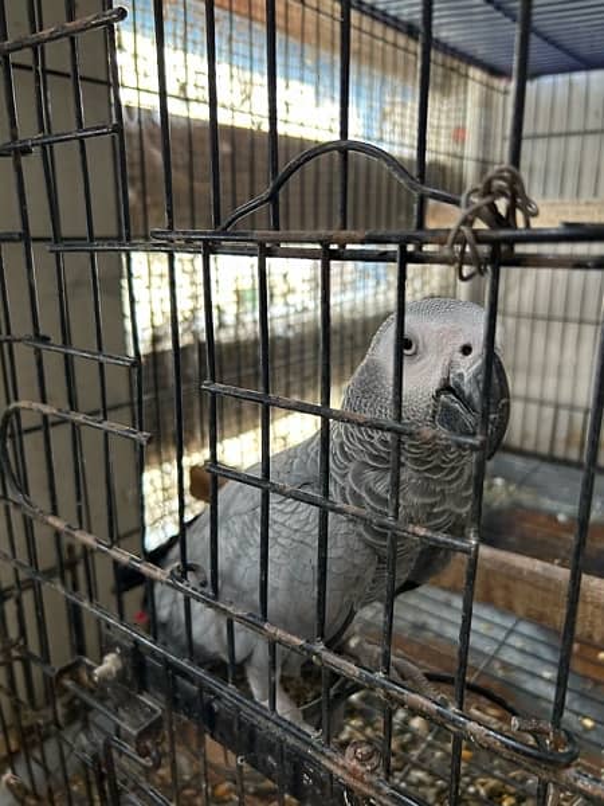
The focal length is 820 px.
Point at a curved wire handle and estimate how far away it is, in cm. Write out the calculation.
Location: (338, 148)
Endpoints: (220, 226), (454, 194)
Size in the image = √((454 − 220)² + (226 − 194)²) = 236 px
Real size ≈ 10.5 cm
Distance from the camera = focal length × real size / size in the image = 820 × 10.5 / 236 = 36.5 cm
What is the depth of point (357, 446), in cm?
54.5
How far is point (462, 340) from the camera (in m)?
0.46
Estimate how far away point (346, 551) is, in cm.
55.0
